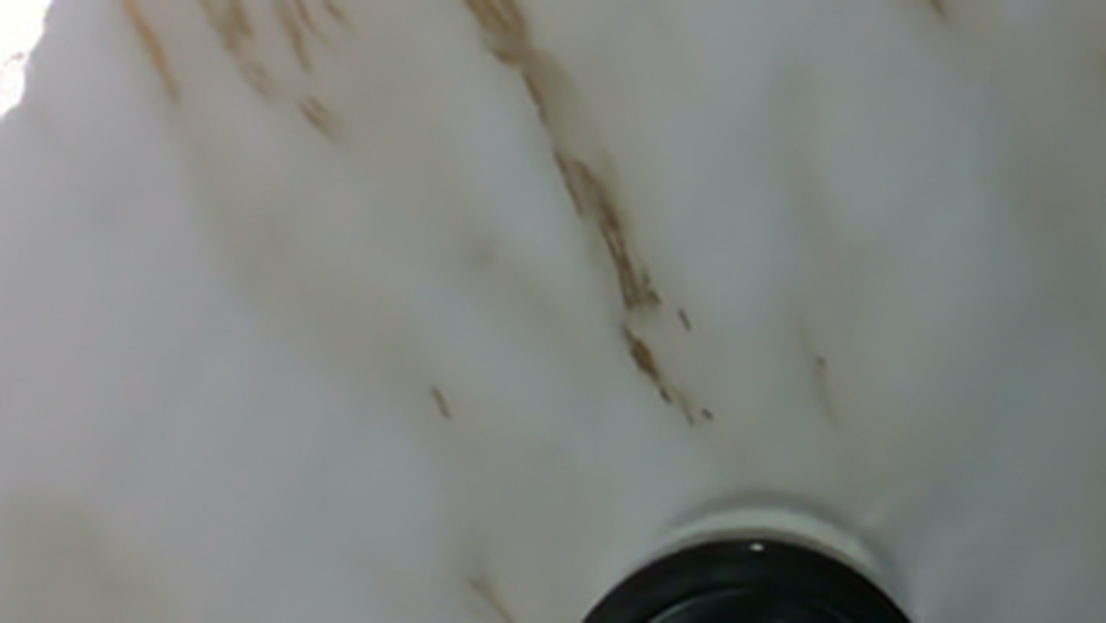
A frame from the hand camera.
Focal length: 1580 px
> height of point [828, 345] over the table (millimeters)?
0
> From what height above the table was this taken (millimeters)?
360
